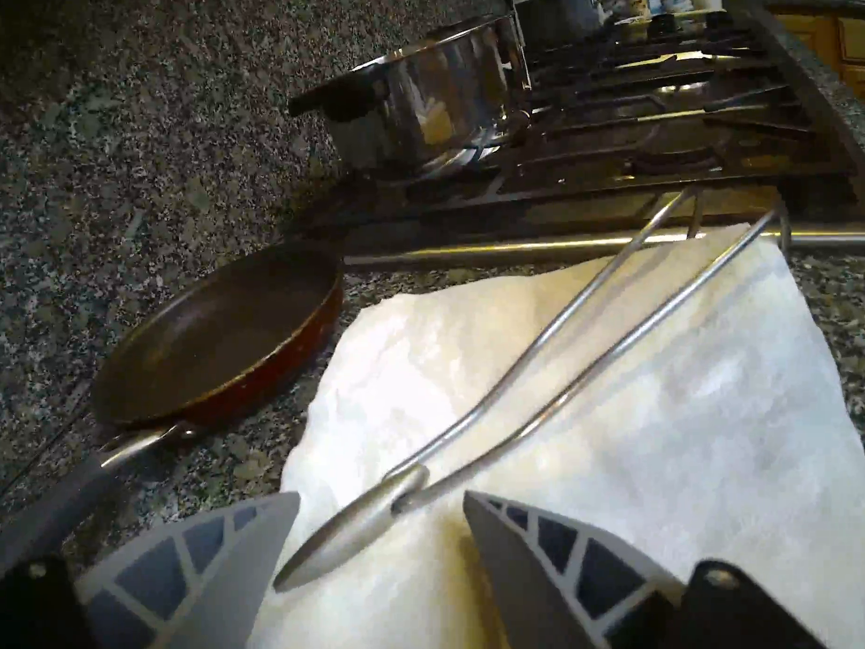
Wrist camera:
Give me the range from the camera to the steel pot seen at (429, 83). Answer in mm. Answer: About 334 millimeters
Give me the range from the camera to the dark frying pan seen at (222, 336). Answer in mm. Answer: About 365 millimeters
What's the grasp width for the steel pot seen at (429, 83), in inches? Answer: About 4.0 inches
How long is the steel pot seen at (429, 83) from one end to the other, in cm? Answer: About 17.9 centimeters
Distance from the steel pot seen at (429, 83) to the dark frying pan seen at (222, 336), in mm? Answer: About 257 millimeters
